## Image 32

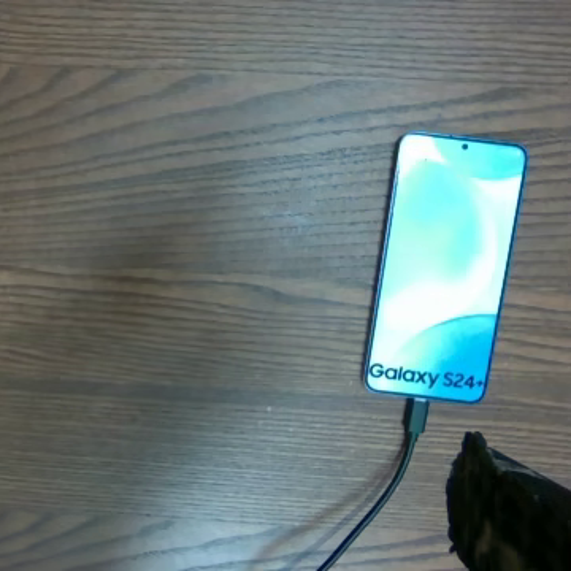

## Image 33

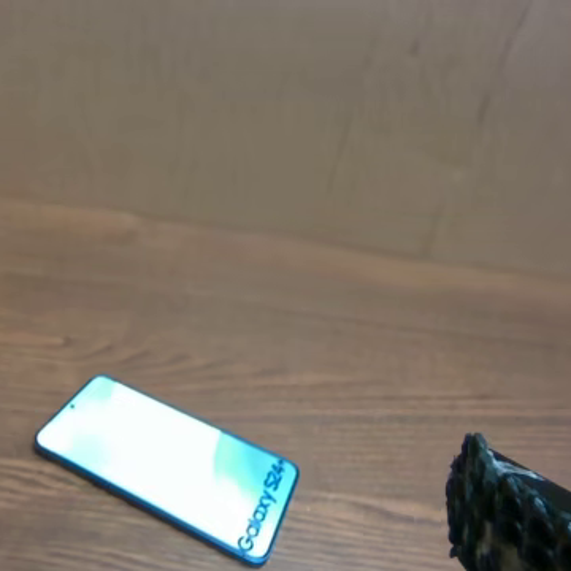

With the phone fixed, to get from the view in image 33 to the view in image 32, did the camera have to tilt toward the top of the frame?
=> no
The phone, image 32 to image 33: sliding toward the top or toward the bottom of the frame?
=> toward the bottom
